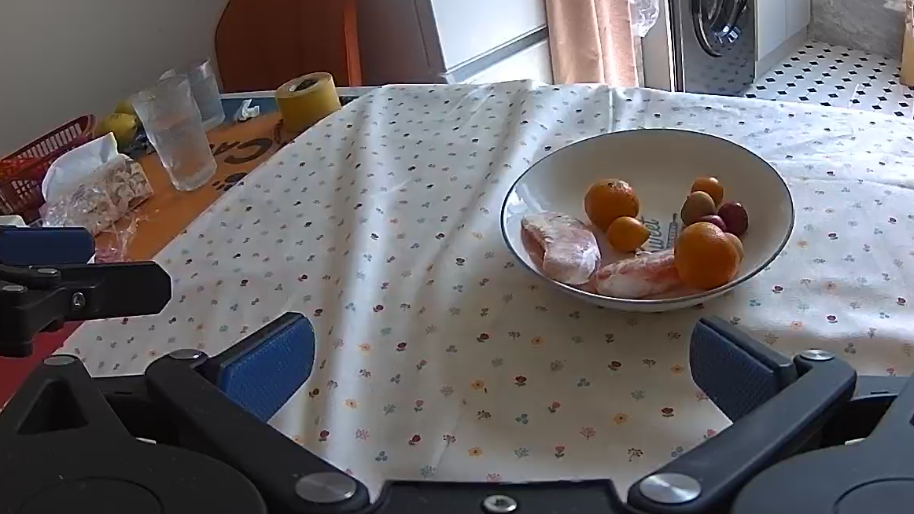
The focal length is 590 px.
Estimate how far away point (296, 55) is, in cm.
129.6
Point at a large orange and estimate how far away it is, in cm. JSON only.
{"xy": [707, 260], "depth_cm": 32.4}
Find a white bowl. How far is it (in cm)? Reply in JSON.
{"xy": [659, 164], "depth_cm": 46.8}
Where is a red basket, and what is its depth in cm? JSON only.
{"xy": [16, 196], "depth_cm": 61.0}
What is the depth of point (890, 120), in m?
0.505
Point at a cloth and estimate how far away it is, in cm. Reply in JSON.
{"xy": [453, 366], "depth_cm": 35.0}
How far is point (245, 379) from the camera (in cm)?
9.7
